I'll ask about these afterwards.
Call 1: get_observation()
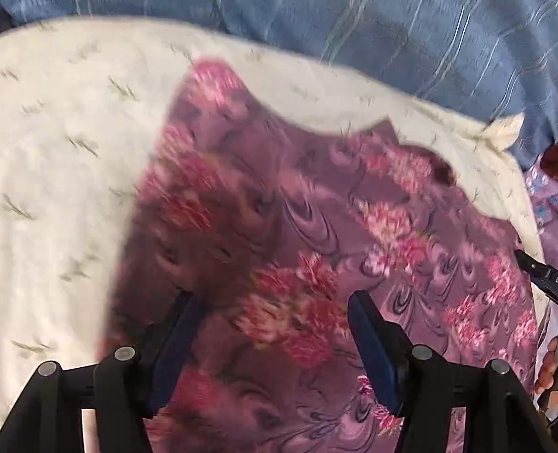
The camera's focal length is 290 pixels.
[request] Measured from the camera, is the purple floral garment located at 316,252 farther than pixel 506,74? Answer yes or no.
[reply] No.
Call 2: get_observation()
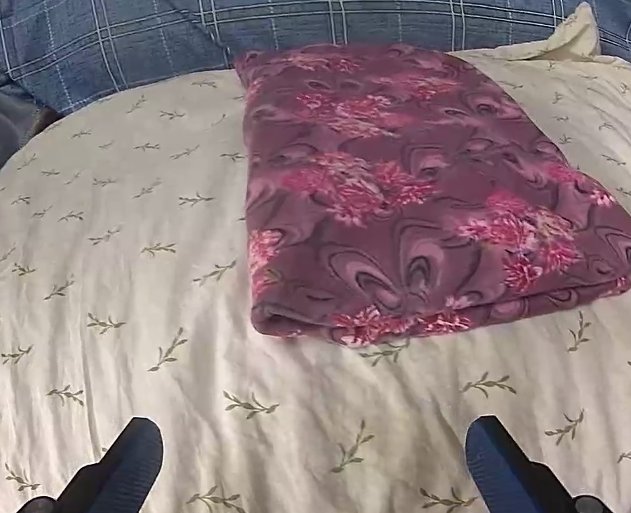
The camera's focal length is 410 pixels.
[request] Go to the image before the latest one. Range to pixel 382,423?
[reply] 14.0 cm.
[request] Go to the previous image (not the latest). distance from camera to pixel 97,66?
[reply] 18.7 cm.
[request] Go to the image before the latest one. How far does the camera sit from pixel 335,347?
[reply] 14.9 cm.
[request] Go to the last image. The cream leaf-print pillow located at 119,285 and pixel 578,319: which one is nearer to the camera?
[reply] Pixel 578,319.
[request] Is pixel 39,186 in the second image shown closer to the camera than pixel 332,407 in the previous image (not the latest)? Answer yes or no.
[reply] No.
